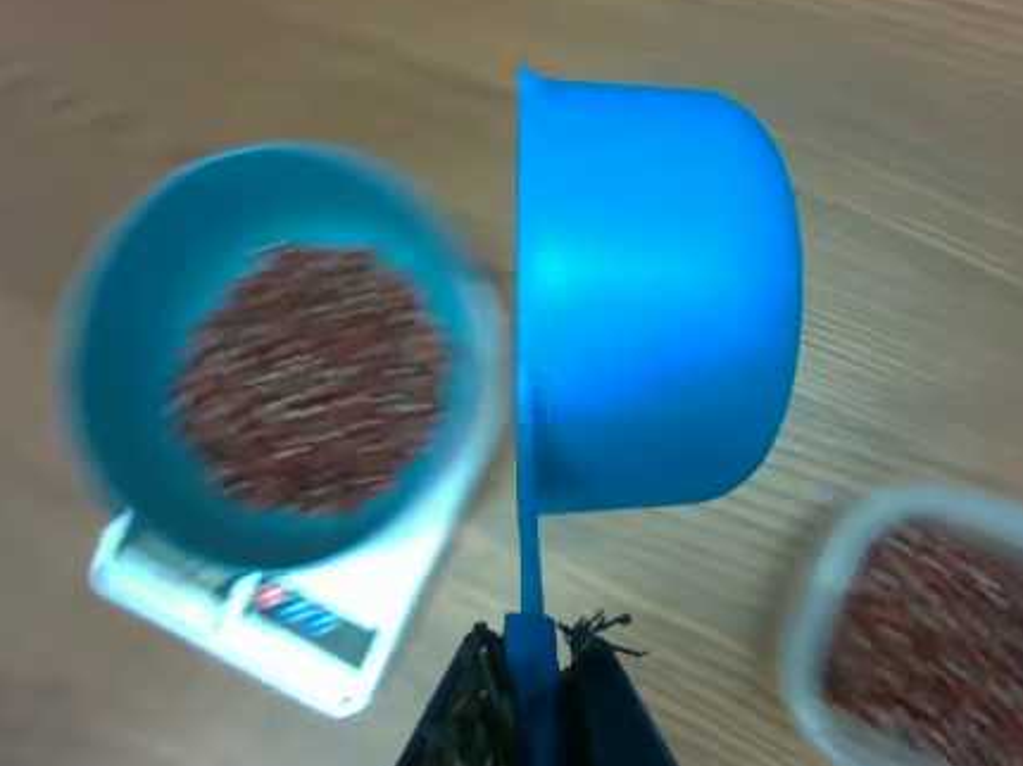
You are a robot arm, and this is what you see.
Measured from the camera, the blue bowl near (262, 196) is 33.0 centimetres away.
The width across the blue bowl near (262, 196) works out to 16.1 centimetres.
